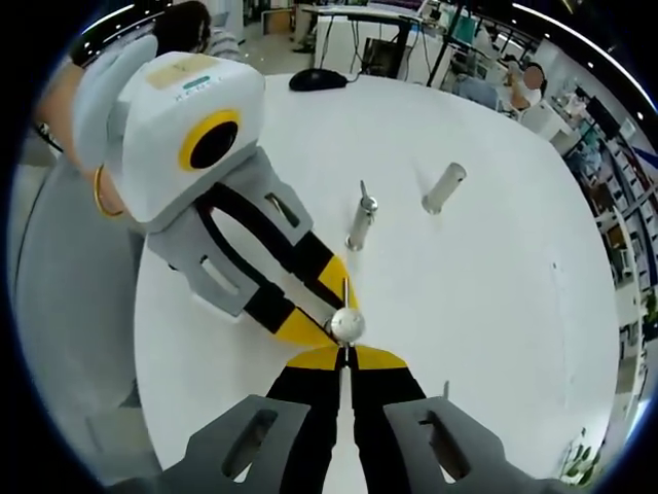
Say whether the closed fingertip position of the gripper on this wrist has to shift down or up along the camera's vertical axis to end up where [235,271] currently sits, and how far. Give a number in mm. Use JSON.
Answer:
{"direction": "up", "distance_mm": 51}

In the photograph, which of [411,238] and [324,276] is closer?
[324,276]

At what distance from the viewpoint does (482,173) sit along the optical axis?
0.923 feet

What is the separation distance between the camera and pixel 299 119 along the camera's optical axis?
27.8cm

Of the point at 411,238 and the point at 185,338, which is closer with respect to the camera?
the point at 185,338

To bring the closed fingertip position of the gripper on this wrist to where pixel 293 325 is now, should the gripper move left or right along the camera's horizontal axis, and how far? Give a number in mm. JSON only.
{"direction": "left", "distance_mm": 30}

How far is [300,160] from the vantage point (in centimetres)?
24.3

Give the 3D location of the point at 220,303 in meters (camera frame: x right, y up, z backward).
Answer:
(-0.061, -0.027, -0.096)

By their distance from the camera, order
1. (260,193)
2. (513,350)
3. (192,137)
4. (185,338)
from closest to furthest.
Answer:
(192,137) → (260,193) → (185,338) → (513,350)

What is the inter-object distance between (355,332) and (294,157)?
0.214 m

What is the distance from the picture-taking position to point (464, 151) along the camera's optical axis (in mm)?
297

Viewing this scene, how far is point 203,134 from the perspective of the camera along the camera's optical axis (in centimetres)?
5.1

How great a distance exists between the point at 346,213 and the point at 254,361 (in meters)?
0.165

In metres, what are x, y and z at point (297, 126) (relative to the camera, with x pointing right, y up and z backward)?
(-0.062, 0.178, -0.272)

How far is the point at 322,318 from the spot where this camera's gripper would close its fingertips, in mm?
54

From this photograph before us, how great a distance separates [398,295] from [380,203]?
0.100 m

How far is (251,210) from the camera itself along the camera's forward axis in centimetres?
11.6

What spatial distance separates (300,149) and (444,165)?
7.97 inches

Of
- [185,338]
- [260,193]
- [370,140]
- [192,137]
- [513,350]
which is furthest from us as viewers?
[370,140]

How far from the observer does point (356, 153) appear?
257 millimetres

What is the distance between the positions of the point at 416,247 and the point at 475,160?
0.228m

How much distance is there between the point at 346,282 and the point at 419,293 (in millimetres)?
93

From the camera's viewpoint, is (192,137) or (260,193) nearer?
(192,137)

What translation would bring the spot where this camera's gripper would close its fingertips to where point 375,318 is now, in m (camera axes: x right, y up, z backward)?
(0.026, 0.003, -0.054)

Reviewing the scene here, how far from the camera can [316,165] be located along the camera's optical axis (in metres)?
0.242

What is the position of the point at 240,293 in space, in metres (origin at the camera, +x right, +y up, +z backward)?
(-0.052, -0.023, -0.102)

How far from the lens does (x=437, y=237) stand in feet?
0.720
